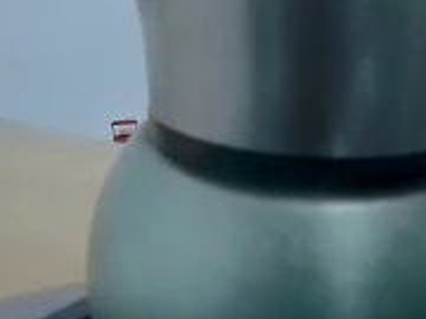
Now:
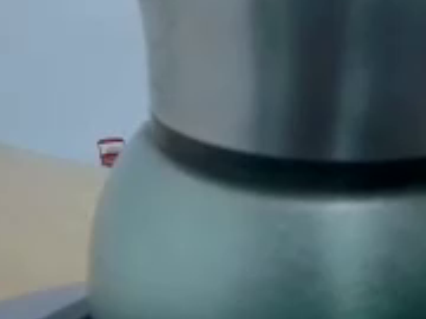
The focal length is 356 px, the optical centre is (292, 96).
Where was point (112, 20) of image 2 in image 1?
[123, 1]
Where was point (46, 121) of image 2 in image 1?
[57, 103]
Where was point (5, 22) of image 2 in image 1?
[17, 2]
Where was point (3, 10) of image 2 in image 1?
out of view
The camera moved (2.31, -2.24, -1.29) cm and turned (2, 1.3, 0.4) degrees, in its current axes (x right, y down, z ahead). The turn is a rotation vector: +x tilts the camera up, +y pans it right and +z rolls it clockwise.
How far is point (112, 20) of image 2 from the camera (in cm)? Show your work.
Same point in image 1: (123, 1)
Lens distortion: too large to triangulate
Depth ≈ 151.2 cm
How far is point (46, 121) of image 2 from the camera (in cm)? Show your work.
Same point in image 1: (57, 103)
Lens distortion: too large to triangulate
Depth ≈ 115.2 cm
